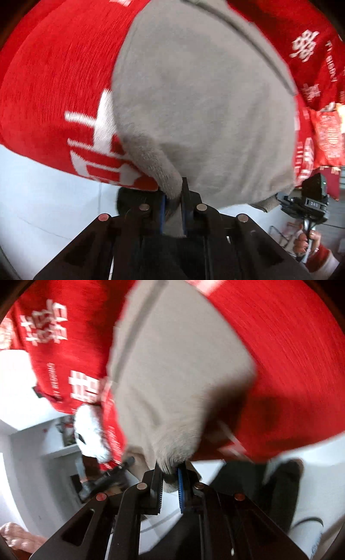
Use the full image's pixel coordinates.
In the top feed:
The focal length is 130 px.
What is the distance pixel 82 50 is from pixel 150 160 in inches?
5.70

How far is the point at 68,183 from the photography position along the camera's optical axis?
51.7cm

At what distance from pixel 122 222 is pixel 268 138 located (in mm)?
220

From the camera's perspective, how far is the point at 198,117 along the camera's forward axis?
143 millimetres

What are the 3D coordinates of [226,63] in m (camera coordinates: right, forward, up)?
(0.067, 0.134, 0.104)

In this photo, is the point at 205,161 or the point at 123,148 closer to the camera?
the point at 123,148

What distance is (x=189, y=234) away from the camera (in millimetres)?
68

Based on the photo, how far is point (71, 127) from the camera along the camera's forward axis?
0.389 ft

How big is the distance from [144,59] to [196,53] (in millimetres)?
59

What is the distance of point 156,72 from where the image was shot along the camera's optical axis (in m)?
0.12

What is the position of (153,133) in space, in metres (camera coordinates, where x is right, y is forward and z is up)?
(-0.021, 0.135, 0.013)

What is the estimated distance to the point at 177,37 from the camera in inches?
4.40

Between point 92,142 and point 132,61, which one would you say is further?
point 92,142

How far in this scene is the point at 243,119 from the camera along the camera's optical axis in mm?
157

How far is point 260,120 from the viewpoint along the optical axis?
165 mm

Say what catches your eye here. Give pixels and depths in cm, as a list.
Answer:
- grey fleece garment [204,96]: 13.8 cm

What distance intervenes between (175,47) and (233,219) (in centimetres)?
16.7
